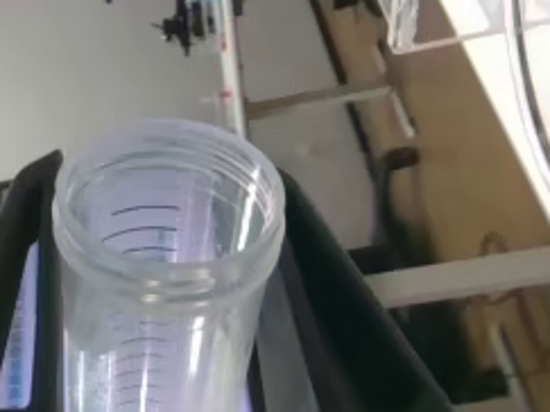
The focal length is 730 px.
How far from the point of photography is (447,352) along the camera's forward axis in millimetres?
3039

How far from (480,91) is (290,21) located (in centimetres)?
229.4

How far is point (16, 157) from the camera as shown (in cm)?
382.5

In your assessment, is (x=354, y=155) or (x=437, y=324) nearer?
(x=437, y=324)

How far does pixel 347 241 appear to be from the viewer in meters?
3.766

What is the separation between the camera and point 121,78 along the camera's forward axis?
410.4 centimetres

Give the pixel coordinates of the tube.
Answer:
(159, 340)

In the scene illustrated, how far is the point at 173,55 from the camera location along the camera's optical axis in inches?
164.72

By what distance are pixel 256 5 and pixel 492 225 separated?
2.545 meters

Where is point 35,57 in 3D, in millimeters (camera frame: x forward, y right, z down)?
(4206, -1424, -895)

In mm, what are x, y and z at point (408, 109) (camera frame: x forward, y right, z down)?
(3279, 529, -400)

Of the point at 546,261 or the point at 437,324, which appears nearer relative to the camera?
the point at 546,261

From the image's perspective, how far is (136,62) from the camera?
416.2 cm

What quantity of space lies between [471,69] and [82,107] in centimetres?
221.2

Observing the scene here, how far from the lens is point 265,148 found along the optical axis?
161.75 inches

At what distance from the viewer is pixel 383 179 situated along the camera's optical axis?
3.268m

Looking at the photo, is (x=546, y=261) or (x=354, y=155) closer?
(x=546, y=261)

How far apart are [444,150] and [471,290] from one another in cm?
127.5
